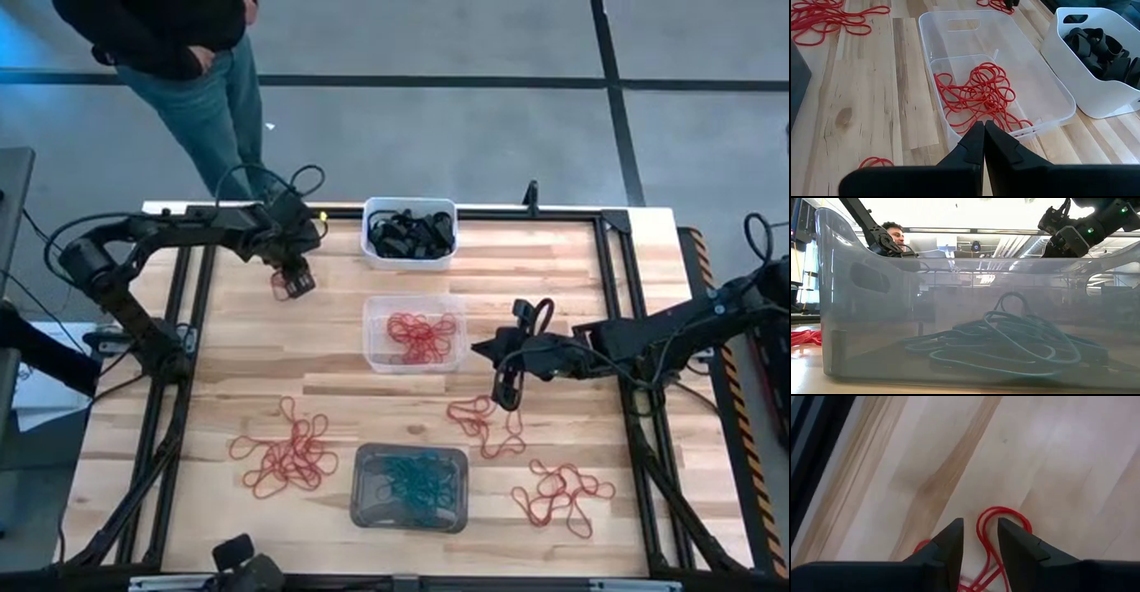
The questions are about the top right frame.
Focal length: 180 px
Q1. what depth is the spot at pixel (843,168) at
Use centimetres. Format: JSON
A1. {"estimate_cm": 18.7}

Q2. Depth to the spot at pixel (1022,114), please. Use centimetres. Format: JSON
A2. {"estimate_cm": 26.4}

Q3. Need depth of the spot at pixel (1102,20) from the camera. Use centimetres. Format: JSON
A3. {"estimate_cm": 34.8}

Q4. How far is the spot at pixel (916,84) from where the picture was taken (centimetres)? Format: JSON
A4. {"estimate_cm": 26.7}

